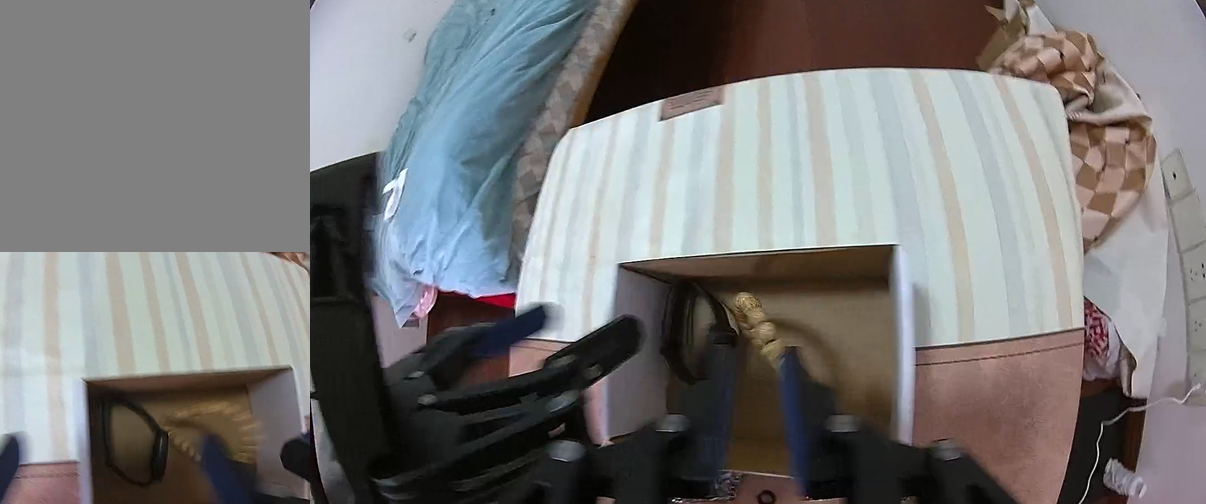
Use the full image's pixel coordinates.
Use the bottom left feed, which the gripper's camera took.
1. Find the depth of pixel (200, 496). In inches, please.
Approx. 9.1 in.
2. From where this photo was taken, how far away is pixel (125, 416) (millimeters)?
Approx. 225 mm.
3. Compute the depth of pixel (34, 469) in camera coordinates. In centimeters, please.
Approx. 19.5 cm.
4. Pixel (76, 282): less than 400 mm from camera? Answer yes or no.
Yes.
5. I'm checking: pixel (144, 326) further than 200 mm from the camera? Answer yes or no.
Yes.
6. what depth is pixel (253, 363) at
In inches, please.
Approx. 11.1 in.
